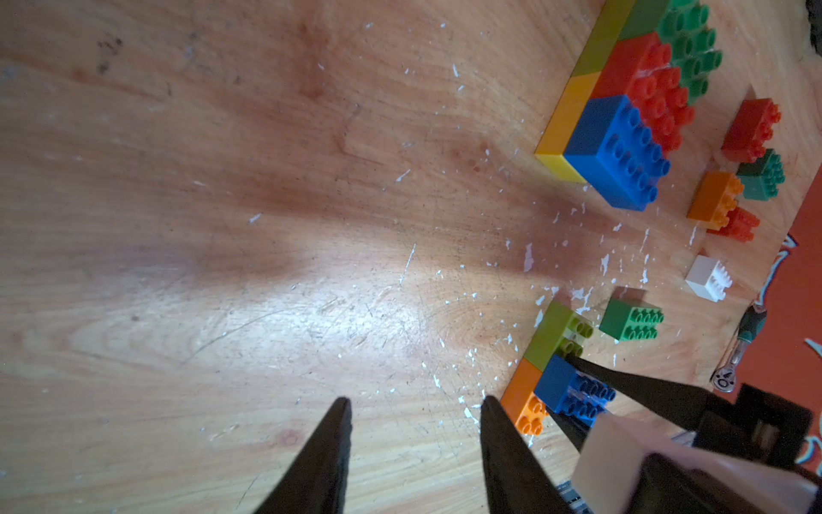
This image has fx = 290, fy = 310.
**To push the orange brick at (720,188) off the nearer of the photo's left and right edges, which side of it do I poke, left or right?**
left

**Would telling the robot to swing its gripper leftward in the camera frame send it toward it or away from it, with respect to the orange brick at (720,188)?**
away from it

